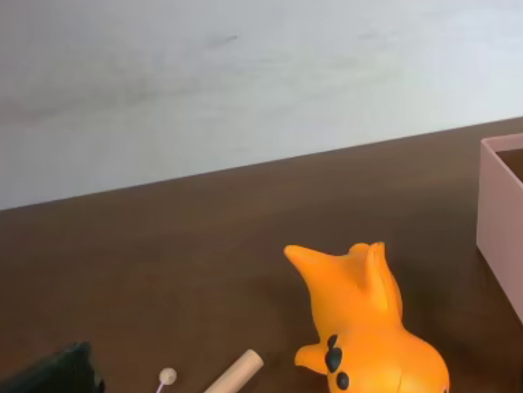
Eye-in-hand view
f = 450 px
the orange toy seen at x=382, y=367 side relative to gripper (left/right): right
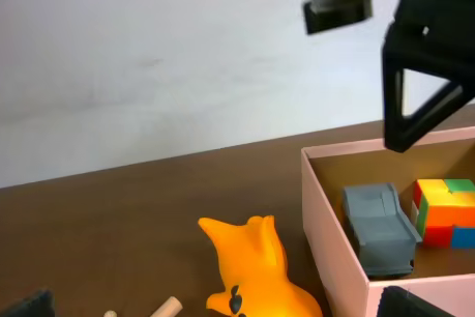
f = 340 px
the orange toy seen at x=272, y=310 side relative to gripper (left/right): right
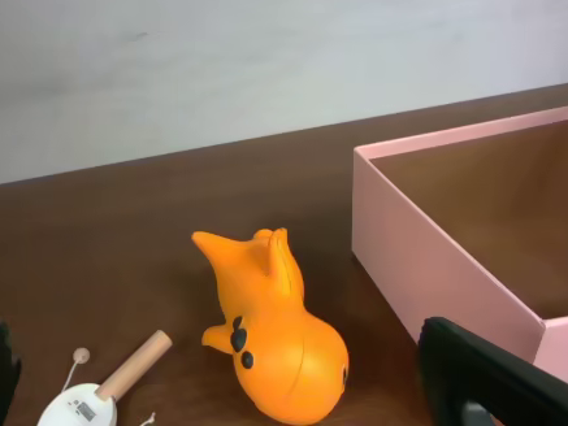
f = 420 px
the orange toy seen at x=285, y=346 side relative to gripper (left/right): right
